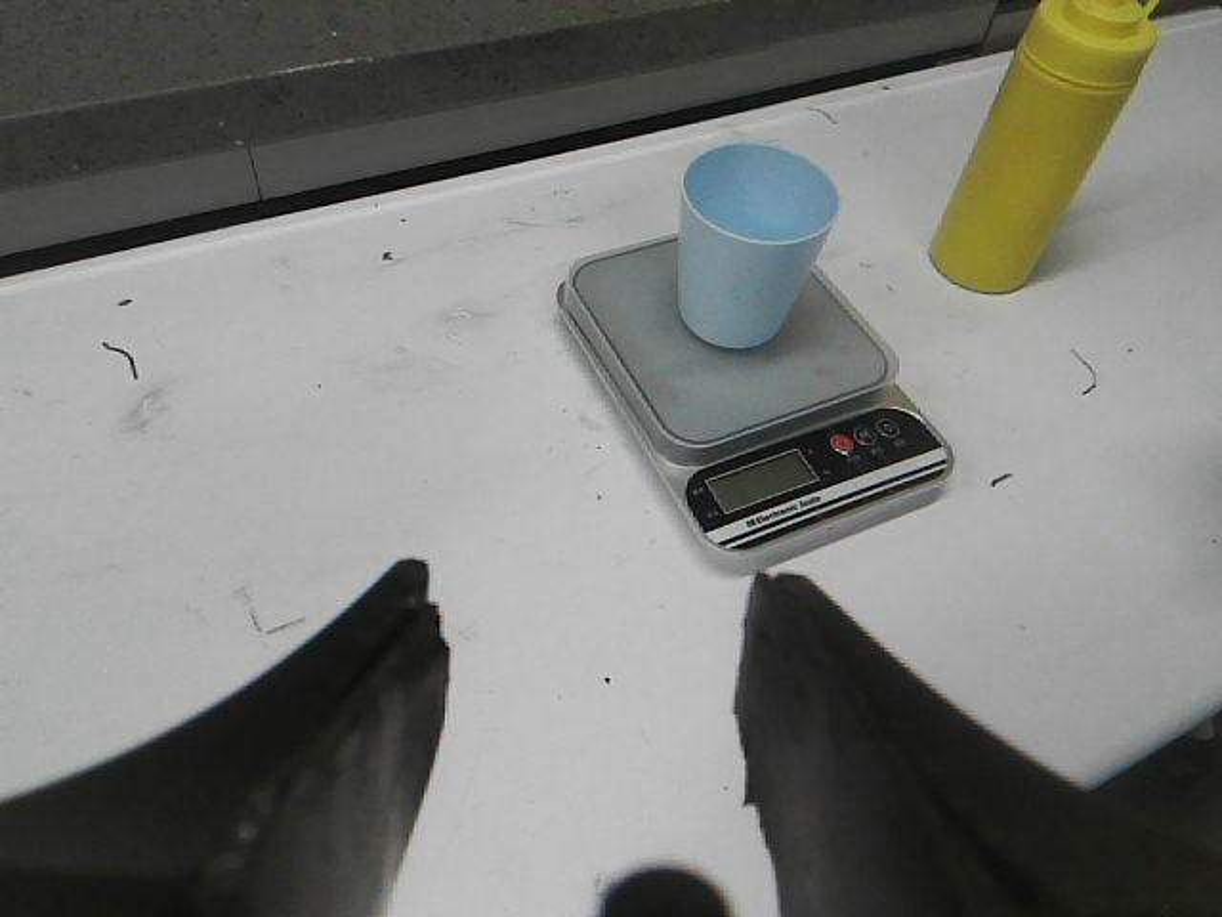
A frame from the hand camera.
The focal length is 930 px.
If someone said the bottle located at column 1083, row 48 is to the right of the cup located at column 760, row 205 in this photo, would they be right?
Yes.
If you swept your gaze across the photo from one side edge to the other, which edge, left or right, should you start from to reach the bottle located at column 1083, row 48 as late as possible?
Left.
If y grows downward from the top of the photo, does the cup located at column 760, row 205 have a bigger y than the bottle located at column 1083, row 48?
Yes.
